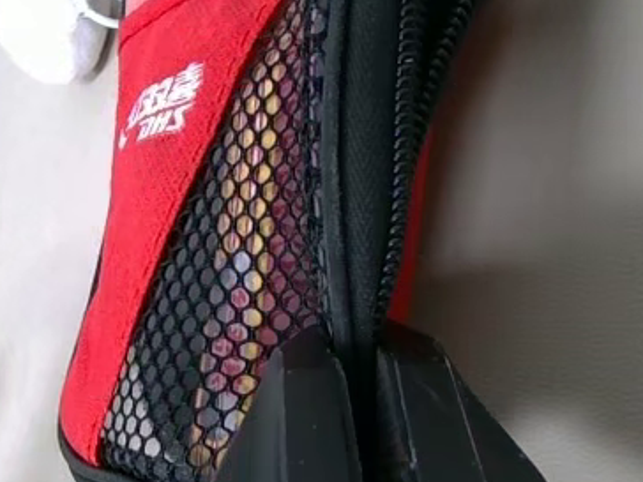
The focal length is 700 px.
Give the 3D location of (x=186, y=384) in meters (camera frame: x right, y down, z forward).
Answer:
(-0.023, 0.025, 0.117)

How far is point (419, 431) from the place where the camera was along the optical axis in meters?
0.071

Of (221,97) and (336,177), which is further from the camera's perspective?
(221,97)

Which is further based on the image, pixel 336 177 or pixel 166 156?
pixel 166 156

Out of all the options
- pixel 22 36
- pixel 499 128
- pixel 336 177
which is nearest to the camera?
pixel 336 177

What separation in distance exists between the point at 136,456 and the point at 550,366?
0.239 feet

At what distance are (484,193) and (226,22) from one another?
63mm

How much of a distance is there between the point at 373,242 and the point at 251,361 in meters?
0.031

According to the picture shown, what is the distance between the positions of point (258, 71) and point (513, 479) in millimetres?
86

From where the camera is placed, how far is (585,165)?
117 mm

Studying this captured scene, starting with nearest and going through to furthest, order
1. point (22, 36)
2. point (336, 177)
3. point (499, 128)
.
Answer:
point (336, 177) → point (499, 128) → point (22, 36)

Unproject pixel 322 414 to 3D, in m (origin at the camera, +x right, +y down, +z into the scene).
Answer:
(0.000, 0.018, 0.072)

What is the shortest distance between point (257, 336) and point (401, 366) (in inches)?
1.33

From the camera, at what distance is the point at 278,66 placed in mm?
123

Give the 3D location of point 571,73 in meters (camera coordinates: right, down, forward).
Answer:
(0.043, -0.029, 0.123)

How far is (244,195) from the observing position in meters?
0.118

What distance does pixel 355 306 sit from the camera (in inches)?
3.52

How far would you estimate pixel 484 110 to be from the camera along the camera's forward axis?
13.5cm

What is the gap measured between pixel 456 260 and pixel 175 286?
5.3 centimetres

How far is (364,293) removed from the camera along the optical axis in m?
0.089

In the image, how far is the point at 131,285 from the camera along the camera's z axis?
0.451ft

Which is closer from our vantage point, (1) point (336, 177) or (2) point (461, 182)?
(1) point (336, 177)

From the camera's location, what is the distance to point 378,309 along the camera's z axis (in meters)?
0.090
